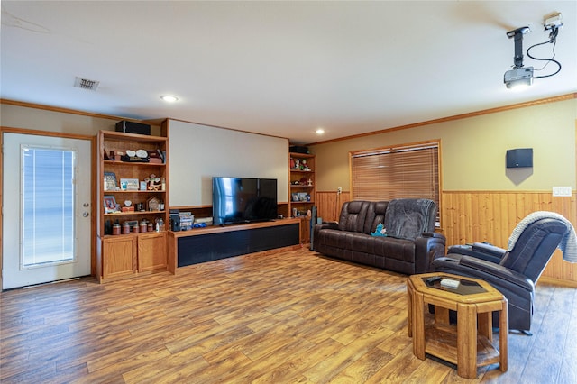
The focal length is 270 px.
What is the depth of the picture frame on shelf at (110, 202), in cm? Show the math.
Edge pixels: (111, 194), (111, 213)
Real size ~ 27.2 cm
Size in the image = 213 - 194 = 19 px
Distance = focal length * real size / size in the image = 270 * 27.2 / 19 = 386.5 cm
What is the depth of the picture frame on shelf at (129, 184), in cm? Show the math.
Edge pixels: (119, 184), (139, 184)
Real size ~ 29.9 cm
Size in the image = 139 - 119 = 20 px
Distance = focal length * real size / size in the image = 270 * 29.9 / 20 = 403.6 cm
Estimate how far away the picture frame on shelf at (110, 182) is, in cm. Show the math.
Edge pixels: (111, 171), (111, 190)
Real size ~ 27.9 cm
Size in the image = 190 - 171 = 19 px
Distance = focal length * real size / size in the image = 270 * 27.9 / 19 = 396.5 cm
